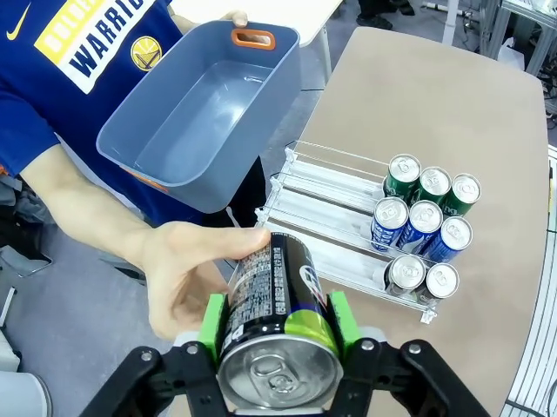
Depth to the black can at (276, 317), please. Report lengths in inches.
Somewhere near 4.4 in.
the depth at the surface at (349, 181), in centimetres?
Close to 62.4 cm.
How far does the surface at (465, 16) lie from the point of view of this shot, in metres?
The depth is 1.924 m.
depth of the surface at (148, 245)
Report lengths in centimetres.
The surface at (148, 245) sits about 23.0 cm away.
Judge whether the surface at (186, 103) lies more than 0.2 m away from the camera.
yes
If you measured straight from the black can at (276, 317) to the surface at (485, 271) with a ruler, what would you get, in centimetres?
Straight line: 55.6 cm.
